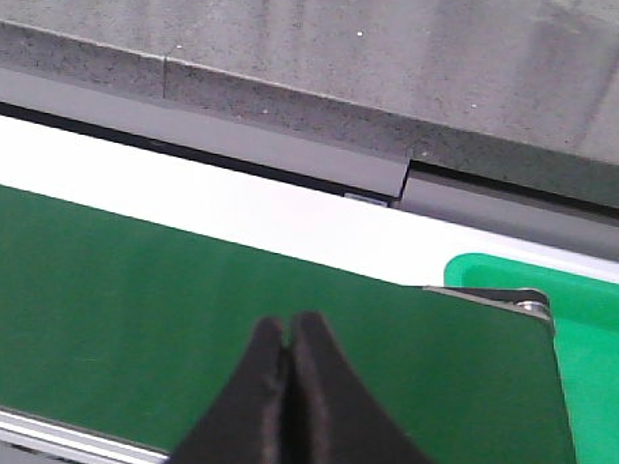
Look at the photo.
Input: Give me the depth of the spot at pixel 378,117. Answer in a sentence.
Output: From the viewpoint of this photo, the spot at pixel 378,117 is 553 millimeters away.
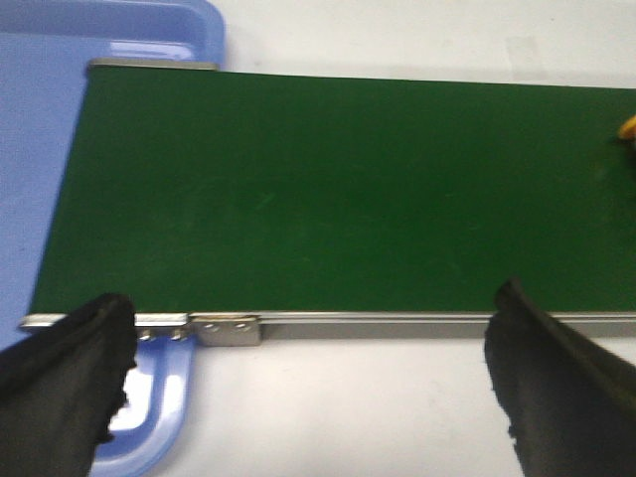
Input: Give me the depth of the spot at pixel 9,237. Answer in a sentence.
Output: From the viewpoint of this photo, the spot at pixel 9,237 is 319 millimeters away.
